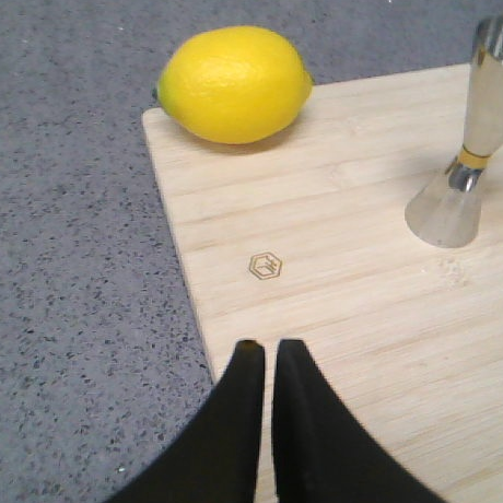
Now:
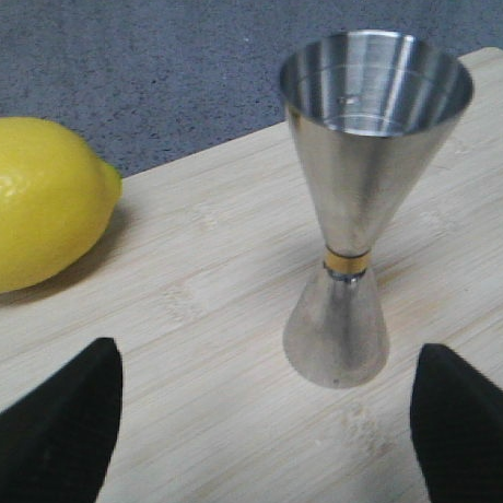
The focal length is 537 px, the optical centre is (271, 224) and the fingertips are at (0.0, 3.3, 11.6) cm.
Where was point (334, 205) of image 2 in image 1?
[484, 115]
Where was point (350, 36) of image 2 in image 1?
out of view
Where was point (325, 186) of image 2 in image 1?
[482, 102]
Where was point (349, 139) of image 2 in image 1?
out of view
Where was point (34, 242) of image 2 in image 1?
[262, 112]
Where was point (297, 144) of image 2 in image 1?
[474, 73]
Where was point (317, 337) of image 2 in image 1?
[436, 209]
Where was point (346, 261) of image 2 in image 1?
[474, 159]
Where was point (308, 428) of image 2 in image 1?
[418, 262]
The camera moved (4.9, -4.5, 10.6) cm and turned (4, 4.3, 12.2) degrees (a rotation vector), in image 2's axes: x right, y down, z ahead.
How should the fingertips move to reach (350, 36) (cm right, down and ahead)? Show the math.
Match in image 1: out of view, so can't triangulate
Depth by eye ≈ 14.1 cm
Right of the camera = (x - centre x) · depth / focal length = (350 - 271) · 14.1 / 537 = 2.1 cm
Down from the camera = (y - centre y) · depth / focal length = (36 - 224) · 14.1 / 537 = -4.9 cm
From the fingertips = (right, down, depth) - fingertips = (2.1, -4.9, 14.1) - (0.0, 3.3, 11.6) = (2.1, -8.2, 2.5) cm
Between the fingers? no
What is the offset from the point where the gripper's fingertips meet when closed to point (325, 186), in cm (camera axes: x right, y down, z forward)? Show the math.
Match in image 1: (482, 102)
Lens distortion: small
Corrected for the turn = (482, 102) rotated by (-4, -4.3, -12.2) degrees = (409, 107)
Disparity in x = 409 - 325 = 84 px
Pixels from centre = 409 - 271 = 138 px
Depth = (focal length · move right - pixels from centre · move ahead) / disparity = (537 · 4.9 - 138 · 10.6) / 84 = (2631.3 - 1462.8) / 84 = 1168.5 / 84 = 13.9 cm
Right of the camera = (x - centre x) · depth / focal length = (325 - 271) · 13.9 / 537 = 1.4 cm
Down from the camera = (y - centre y) · depth / focal length = (186 - 224) · 13.9 / 537 = -1.0 cm
From the fingertips = (right, down, depth) - fingertips = (1.4, -1.0, 13.9) - (0.0, 3.3, 11.6) = (1.4, -4.3, 2.3) cm
Between the fingers? no
